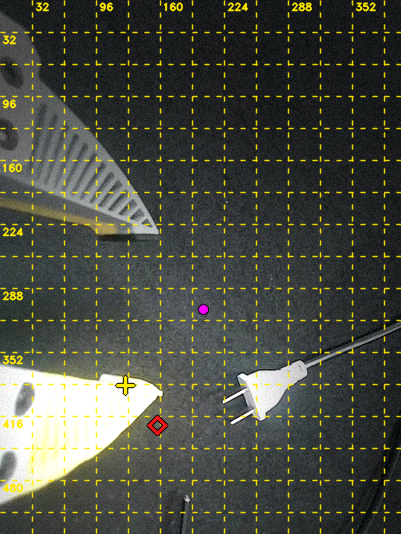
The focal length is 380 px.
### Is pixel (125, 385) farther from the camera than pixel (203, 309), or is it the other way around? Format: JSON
{"value": "pixel (203, 309)"}

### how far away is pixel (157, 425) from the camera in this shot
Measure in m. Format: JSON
{"value_m": 0.196}

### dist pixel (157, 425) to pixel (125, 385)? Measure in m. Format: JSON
{"value_m": 0.087}

